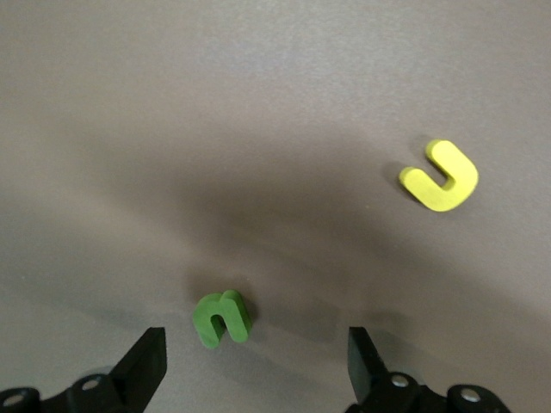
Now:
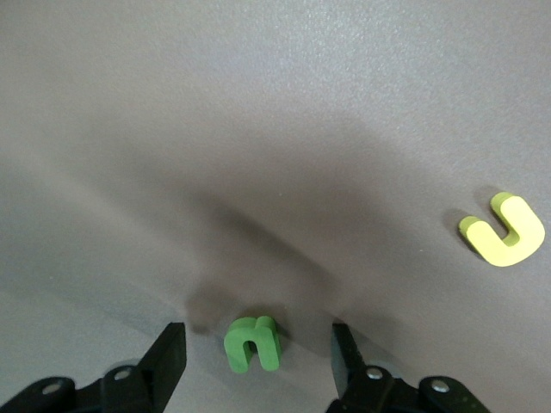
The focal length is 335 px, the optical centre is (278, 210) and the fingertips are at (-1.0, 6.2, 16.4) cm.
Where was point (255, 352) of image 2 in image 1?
[225, 327]
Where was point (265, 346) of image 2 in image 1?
[232, 318]
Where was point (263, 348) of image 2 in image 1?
[230, 321]
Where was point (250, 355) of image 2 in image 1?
[221, 331]
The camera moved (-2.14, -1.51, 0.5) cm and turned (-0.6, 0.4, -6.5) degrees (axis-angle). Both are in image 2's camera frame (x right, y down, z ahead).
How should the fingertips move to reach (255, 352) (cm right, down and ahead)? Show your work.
In image 1: (225, 327)
Lens distortion: small
Corrected for the turn = (225, 327) rotated by (0.6, -0.4, 6.5) degrees = (210, 316)
Shift in x = 210 - 255 = -45 px
Pixels from centre = 210 - 278 = -68 px
Depth = (focal length * move right - pixels from centre * move ahead) / shift = (335 * (-2.14) - (-68) * 0.5) / (-45) = (-716.9 - (-34)) / (-45) = -682.9 / (-45) = 15.2 cm
Right of the camera = (x - centre x) * depth / focal length = (255 - 278) * 15.2 / 335 = -1.0 cm
Down from the camera = (y - centre y) * depth / focal length = (352 - 210) * 15.2 / 335 = 6.4 cm
Offset = (right, down, depth) - fingertips = (-1.0, 6.4, 15.2) - (-1.0, 6.2, 16.4) = (0.0, 0.2, -1.2) cm
Between the fingers? yes
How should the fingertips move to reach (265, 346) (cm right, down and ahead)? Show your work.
In image 1: (232, 318)
Lens distortion: small
Corrected for the turn = (232, 318) rotated by (0.6, -0.4, 6.5) degrees = (218, 308)
Shift in x = 218 - 265 = -47 px
Pixels from centre = 218 - 278 = -60 px
Depth = (focal length * move right - pixels from centre * move ahead) / shift = (335 * (-2.14) - (-60) * 0.5) / (-47) = (-716.9 - (-30)) / (-47) = -686.9 / (-47) = 14.6 cm
Right of the camera = (x - centre x) * depth / focal length = (265 - 278) * 14.6 / 335 = -0.6 cm
Down from the camera = (y - centre y) * depth / focal length = (346 - 210) * 14.6 / 335 = 5.9 cm
Offset = (right, down, depth) - fingertips = (-0.6, 5.9, 14.6) - (-1.0, 6.2, 16.4) = (0.4, -0.3, -1.8) cm
Between the fingers? yes
